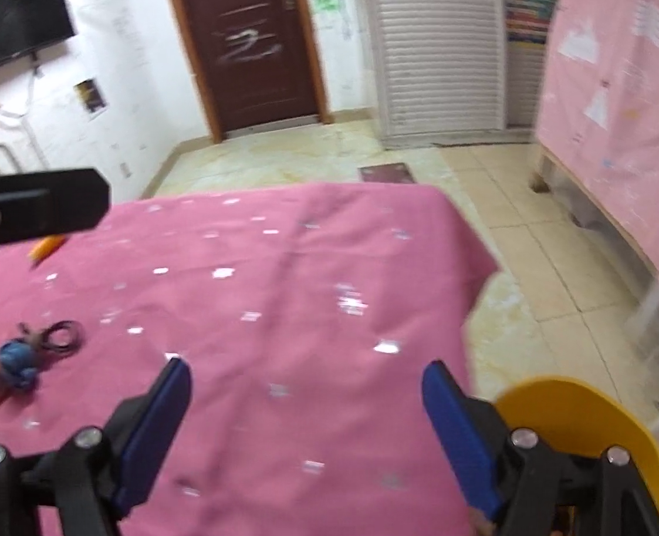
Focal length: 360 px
(1) Could you estimate how far the point at <404, 128> is from the camera (inches)? Roughly is fine. Tell me briefly.
Solution: The range from the camera to the point at <404, 128> is 75 inches.
(2) Could you estimate how far the point at <445, 167> is from the camera (inches)? Roughly is fine. Tell me briefly.
Solution: The range from the camera to the point at <445, 167> is 70 inches.
(3) Could you estimate how far the point at <134, 289> is from the camera (inches)? Roughly is fine. Tell me briefly.
Solution: The range from the camera to the point at <134, 289> is 10 inches.
(4) Could you estimate how far the point at <100, 418> is from the camera (inches)? Roughly is fine. Tell me briefly.
Solution: The range from the camera to the point at <100, 418> is 7 inches.
(5) Could you estimate how far the point at <492, 232> is from the camera (inches)? Roughly is fine. Tell me briefly.
Solution: The range from the camera to the point at <492, 232> is 54 inches.
